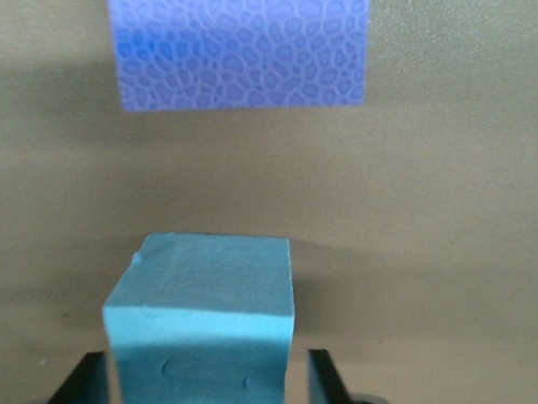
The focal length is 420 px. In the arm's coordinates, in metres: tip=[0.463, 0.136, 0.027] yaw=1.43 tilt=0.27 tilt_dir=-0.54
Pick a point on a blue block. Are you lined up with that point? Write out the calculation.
Blue block: pixel (201, 312)
Where the gripper would land: (208, 367)
Offset right in the picture ≈ 0.002 m
Offset up in the picture ≈ 0.039 m
Picture right, in the arm's axes = (cos(yaw), sin(yaw)) = (cos(1.43), sin(1.43)) = (0.140, 0.990)
Picture up, in the arm's axes = (-sin(yaw), cos(yaw)) = (-0.990, 0.140)
Move = offset right × picture right + offset up × picture up = 0.002 × (0.140, 0.990) + 0.039 × (-0.990, 0.140) = (-0.038, 0.007) m
Goal = tip + move = (0.463, 0.136) + (-0.038, 0.007) = (0.425, 0.143) m
Distance to move = √((-0.038)² + 0.007²) = 0.039 m
Lined up (within 0.02 m)? 0.039 ≥ 0.02, so no
